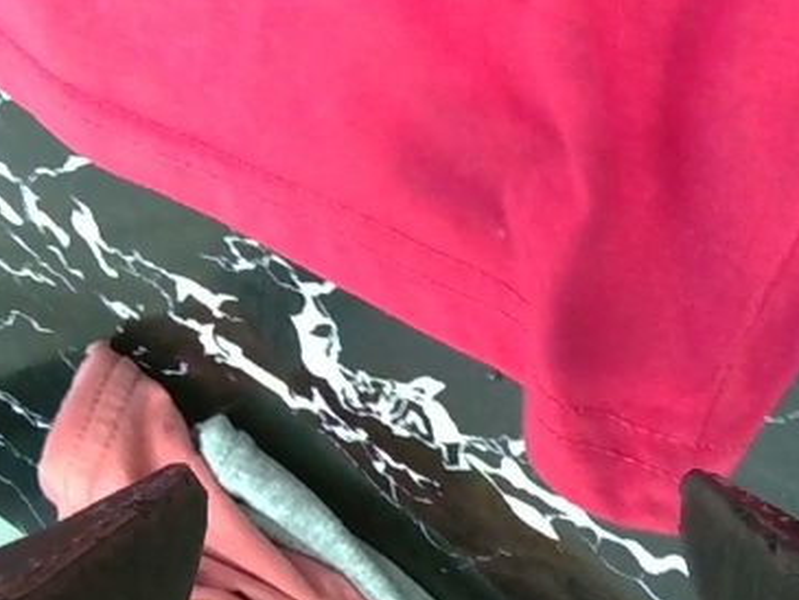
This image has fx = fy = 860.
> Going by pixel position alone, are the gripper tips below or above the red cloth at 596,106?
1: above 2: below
2: below
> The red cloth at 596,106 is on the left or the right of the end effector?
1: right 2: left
1: right
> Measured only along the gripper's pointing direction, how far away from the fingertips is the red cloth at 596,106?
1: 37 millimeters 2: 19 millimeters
1: 37 millimeters
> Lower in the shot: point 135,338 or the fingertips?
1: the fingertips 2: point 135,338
1: the fingertips
